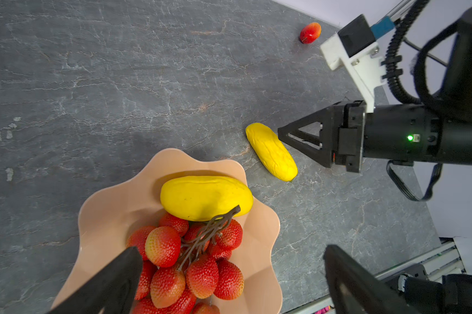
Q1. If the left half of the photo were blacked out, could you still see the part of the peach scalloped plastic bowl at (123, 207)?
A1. no

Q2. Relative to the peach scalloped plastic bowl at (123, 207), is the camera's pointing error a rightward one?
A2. yes

